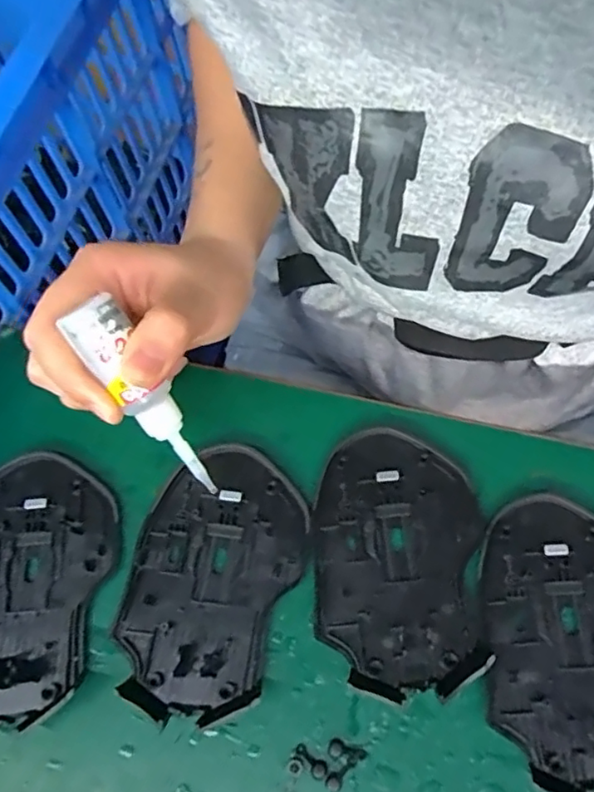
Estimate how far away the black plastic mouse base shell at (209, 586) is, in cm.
25.6
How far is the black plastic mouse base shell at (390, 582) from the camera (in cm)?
25.7
